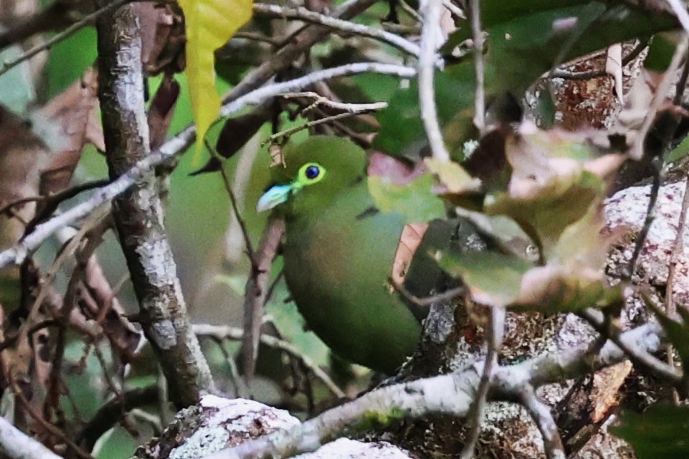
How much jaw opening does the green leaf located at (x=550, y=182) require? Answer in cm.
Answer: About 5 centimeters
How much is the width of the blurred leaf located at (x=546, y=280)? Answer in cm.
Answer: About 4 centimeters
Estimate depth: the thin twig located at (x=641, y=140). Answer in cm.
Answer: About 61 centimeters
Estimate the camera's range to the blurred leaf located at (x=546, y=280). Answer in cm.
Answer: About 56 centimeters
